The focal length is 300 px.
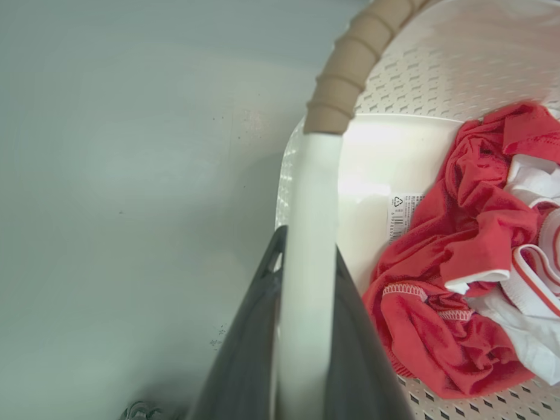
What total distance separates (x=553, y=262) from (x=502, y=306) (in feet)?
0.140

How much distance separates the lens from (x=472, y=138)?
0.678 feet

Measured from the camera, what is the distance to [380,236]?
0.230 metres

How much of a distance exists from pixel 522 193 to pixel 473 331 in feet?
0.328

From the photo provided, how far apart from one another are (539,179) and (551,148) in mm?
22

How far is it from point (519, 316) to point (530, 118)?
0.426 ft

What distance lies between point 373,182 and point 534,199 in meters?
0.109

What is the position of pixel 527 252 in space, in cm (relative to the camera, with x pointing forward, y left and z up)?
(17.6, -16.2, -2.7)

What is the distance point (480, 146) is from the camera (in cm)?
20.3

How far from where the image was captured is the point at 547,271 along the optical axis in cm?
17.0

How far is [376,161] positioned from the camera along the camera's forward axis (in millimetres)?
226

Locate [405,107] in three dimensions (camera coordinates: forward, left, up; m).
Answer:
(0.204, -0.088, 0.072)

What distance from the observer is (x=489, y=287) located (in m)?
0.180

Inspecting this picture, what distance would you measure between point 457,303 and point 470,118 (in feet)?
0.445

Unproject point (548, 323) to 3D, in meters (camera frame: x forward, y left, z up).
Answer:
(0.165, -0.170, -0.071)

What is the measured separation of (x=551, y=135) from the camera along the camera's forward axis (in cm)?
17.3

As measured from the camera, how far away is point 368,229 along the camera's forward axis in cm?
23.1

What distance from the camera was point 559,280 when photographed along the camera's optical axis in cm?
16.6

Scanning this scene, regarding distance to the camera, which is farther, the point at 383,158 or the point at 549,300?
the point at 383,158
